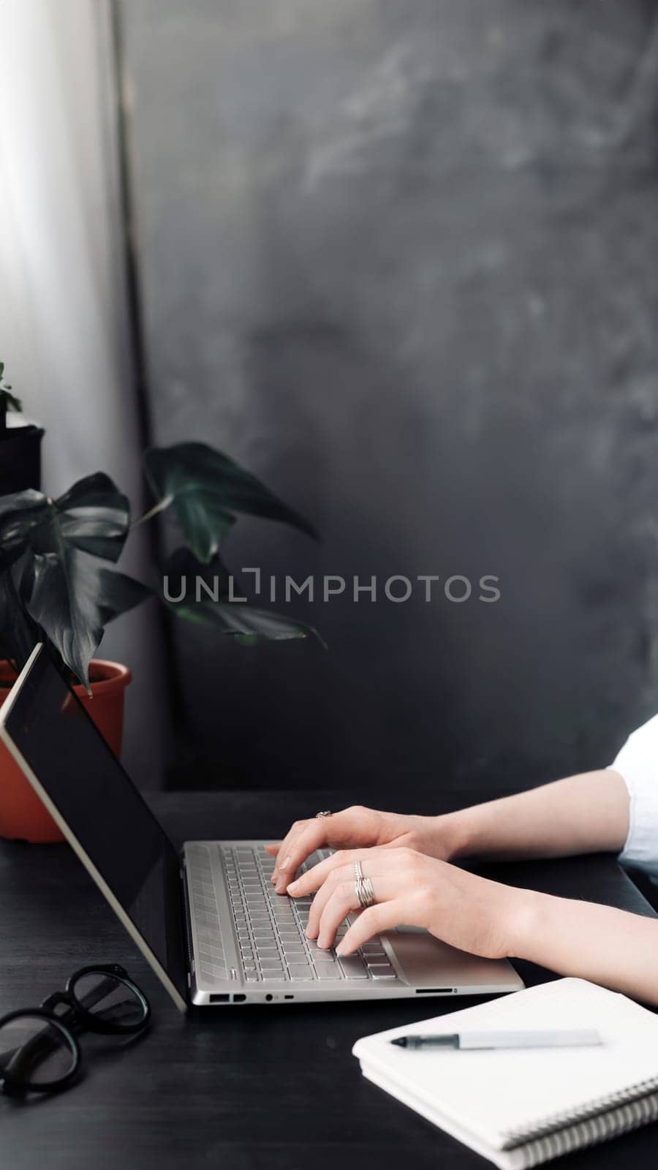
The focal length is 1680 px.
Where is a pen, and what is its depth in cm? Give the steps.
Location: (501, 1040)
Edges: (391, 1043), (599, 1038)
Size in pixels = sqrt((599 - 391)^2 + (1043 - 1038)^2) = 208 px
Physical size: about 13.4 cm
Distance from the camera = focal length * physical size / size in pixels = 1680 * 13.4 / 208 = 108.2 cm
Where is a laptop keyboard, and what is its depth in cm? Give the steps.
Location: (287, 929)
Edges: (223, 857), (390, 982)
Size in pixels = sqrt((390 - 223)^2 + (982 - 857)^2) = 209 px
Physical size: about 15.5 cm
Distance from the camera = focal length * physical size / size in pixels = 1680 * 15.5 / 209 = 124.6 cm
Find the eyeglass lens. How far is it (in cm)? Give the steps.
Location: (109, 999)
Edges: (75, 980), (143, 1018)
Size in pixels = sqrt((143 - 75)^2 + (1018 - 980)^2) = 78 px
Physical size: about 5.4 cm
Distance from the camera = focal length * physical size / size in pixels = 1680 * 5.4 / 78 = 116.3 cm
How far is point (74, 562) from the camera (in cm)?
153.5
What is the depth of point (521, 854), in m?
1.45
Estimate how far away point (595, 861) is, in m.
1.47
